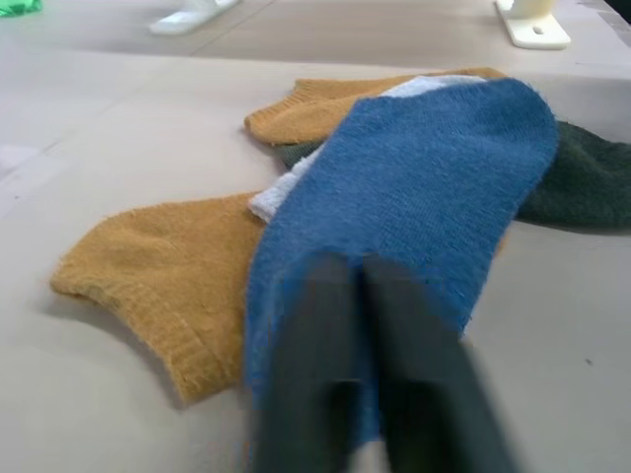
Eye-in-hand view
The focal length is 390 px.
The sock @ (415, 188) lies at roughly 13.6 centimeters from the camera.
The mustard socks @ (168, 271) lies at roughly 14.0 centimeters from the camera.
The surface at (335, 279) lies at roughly 7.8 centimeters from the camera.
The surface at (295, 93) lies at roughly 25.9 centimeters from the camera.
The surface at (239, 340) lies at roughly 12.2 centimeters from the camera.
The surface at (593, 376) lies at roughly 11.6 centimeters from the camera.
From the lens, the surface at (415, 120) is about 16.4 centimeters away.
